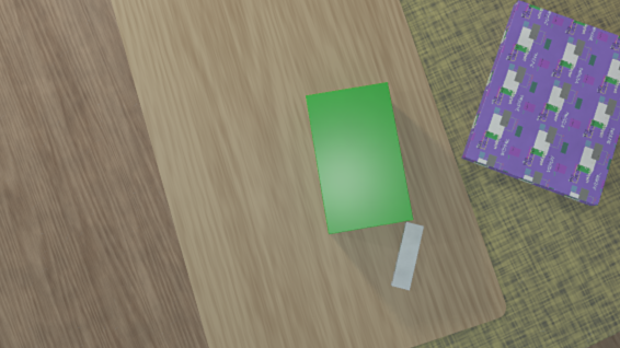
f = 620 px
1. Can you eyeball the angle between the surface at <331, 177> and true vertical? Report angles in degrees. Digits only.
90
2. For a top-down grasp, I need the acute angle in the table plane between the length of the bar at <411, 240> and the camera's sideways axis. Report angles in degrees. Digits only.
76
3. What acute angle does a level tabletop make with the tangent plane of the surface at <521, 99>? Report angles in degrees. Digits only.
0
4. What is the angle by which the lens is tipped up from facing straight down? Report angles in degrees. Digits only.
3
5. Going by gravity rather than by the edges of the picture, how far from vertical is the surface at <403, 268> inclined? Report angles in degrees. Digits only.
90
